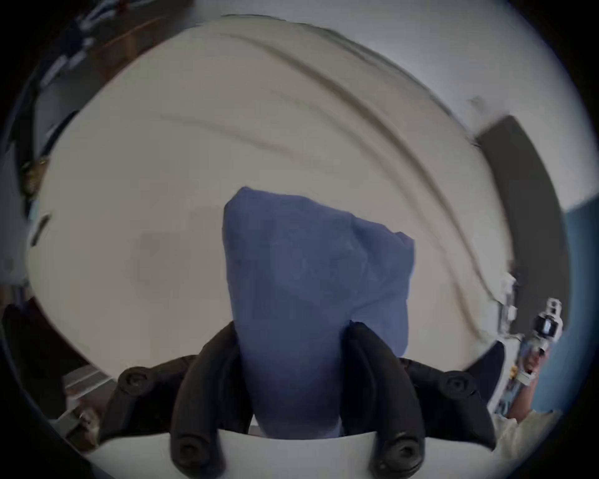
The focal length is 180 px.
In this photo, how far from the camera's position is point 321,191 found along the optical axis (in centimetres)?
22.3

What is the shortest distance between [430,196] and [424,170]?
7.0 cm

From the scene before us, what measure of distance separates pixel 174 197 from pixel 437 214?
447mm

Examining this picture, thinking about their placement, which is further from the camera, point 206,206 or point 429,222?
point 429,222

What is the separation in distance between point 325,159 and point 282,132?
0.075 metres

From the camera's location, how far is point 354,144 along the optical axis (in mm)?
263

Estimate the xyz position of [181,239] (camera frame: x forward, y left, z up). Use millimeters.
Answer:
(166, 129, 1)

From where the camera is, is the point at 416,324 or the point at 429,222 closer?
the point at 416,324

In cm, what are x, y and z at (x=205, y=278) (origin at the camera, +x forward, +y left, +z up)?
(16.6, 9.9, -4.1)

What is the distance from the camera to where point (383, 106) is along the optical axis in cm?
33.7

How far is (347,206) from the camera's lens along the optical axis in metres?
0.229

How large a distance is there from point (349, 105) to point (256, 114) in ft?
0.662

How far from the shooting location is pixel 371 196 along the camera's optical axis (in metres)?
0.245

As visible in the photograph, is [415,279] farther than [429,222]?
No

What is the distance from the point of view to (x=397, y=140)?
30.9cm

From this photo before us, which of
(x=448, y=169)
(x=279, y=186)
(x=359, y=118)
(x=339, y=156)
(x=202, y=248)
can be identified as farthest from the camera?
(x=448, y=169)

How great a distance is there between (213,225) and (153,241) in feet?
0.246

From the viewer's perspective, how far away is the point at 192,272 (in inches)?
6.43

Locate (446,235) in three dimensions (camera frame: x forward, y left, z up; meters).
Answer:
(0.290, -0.308, 0.010)

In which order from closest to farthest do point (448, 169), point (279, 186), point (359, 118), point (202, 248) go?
point (202, 248), point (279, 186), point (359, 118), point (448, 169)

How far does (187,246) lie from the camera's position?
0.547 ft

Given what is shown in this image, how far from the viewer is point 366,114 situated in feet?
0.979

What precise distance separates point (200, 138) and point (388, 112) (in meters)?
0.429
